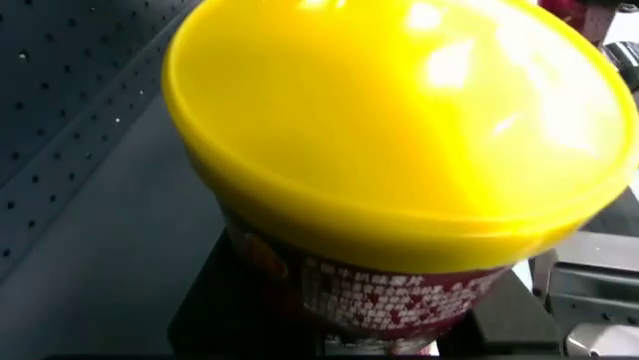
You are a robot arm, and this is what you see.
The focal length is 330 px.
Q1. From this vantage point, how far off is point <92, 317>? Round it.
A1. 23 cm

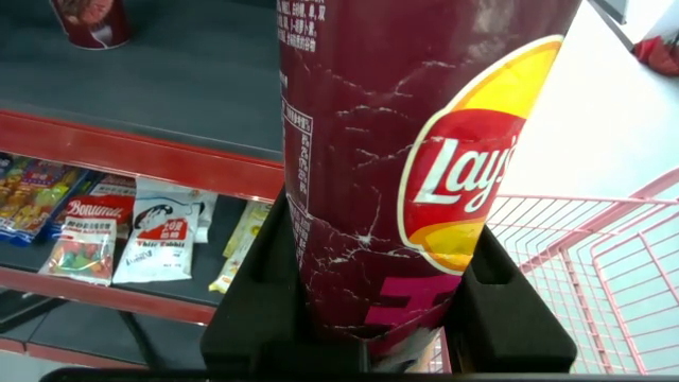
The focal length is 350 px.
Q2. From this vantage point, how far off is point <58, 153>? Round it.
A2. 32 cm

